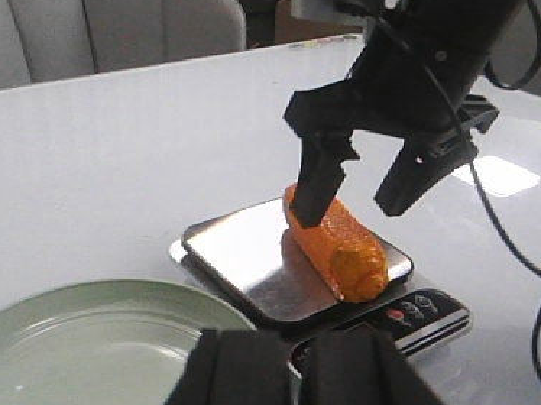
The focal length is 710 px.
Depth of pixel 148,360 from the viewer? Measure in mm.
Somewhere near 469 millimetres.

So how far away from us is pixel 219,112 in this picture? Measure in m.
Somewhere near 0.872 metres.

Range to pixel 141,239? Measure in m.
It's about 0.612 metres away.

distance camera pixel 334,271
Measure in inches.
Looks like 18.5 inches.

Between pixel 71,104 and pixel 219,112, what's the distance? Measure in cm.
17.6 centimetres

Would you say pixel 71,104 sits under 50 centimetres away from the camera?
No

